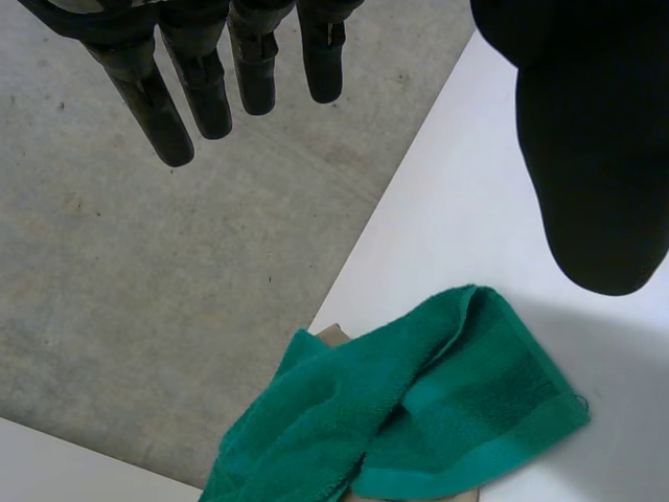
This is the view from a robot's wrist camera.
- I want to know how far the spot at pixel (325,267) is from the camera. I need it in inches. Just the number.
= 28.0
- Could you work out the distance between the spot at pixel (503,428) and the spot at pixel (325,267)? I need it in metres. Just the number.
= 0.491
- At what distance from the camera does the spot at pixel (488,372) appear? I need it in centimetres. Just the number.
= 27.7
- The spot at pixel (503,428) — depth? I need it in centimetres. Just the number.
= 24.2
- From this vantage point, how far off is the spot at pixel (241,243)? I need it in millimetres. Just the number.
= 671
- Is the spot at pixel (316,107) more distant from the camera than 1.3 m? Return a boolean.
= False
